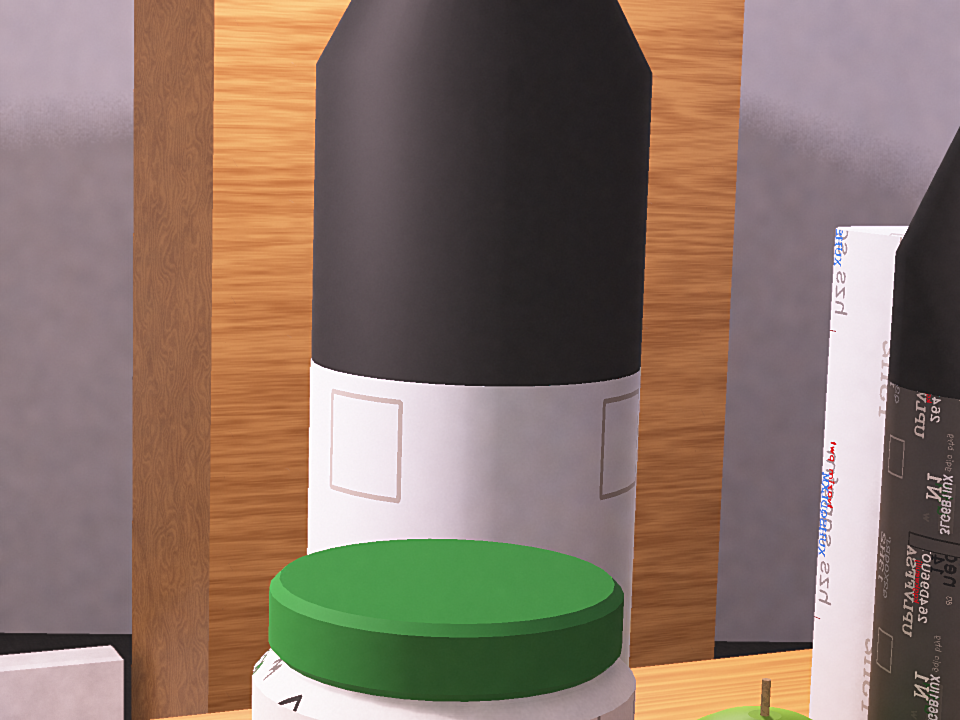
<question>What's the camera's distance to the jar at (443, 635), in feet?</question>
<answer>1.1 feet</answer>
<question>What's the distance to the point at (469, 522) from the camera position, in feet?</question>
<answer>1.5 feet</answer>
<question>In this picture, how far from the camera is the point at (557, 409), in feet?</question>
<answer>1.5 feet</answer>
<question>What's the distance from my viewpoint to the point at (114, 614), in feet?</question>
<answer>11.2 feet</answer>
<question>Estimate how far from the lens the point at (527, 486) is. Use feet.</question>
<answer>1.5 feet</answer>
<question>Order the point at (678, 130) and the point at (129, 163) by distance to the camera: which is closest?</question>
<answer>the point at (678, 130)</answer>
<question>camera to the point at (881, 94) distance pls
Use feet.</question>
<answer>11.0 feet</answer>
